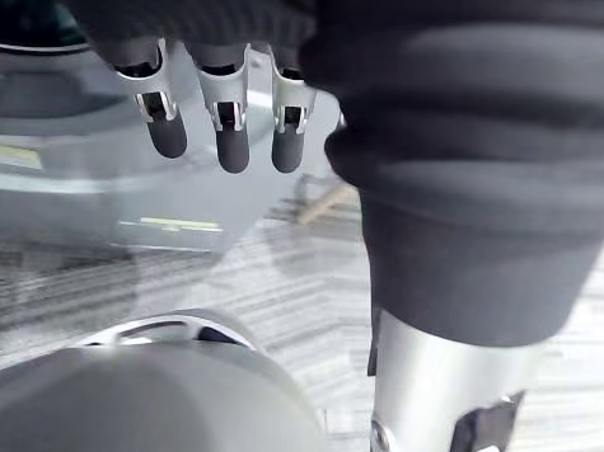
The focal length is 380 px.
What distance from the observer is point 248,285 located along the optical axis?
663mm

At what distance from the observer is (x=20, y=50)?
295 mm

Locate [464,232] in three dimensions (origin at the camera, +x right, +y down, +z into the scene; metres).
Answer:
(0.021, 0.001, 0.049)

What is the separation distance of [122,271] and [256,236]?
0.223m

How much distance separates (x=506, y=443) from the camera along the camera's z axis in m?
0.079

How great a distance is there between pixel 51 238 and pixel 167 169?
0.951 feet

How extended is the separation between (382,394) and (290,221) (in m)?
0.646

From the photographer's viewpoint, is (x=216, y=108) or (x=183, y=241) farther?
(x=183, y=241)

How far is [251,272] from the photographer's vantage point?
0.672m

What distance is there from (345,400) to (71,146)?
0.579 meters

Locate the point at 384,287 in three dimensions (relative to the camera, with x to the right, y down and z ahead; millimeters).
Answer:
(14, 10, 63)

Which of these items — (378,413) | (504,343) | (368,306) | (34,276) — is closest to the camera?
(504,343)

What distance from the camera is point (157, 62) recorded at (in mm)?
120

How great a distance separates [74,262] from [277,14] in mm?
616

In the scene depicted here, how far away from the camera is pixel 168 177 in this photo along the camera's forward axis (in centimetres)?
37.5

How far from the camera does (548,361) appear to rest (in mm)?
891

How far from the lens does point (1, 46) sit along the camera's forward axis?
0.958ft

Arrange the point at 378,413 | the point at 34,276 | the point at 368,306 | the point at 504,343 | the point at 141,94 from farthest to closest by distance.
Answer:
the point at 368,306 > the point at 34,276 > the point at 141,94 > the point at 378,413 > the point at 504,343

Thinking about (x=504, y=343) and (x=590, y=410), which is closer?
(x=504, y=343)

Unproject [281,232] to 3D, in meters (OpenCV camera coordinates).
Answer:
(-0.038, 0.014, 0.714)

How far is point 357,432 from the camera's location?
669mm

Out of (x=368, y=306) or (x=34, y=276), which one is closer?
(x=34, y=276)

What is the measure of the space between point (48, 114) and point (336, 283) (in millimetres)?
537
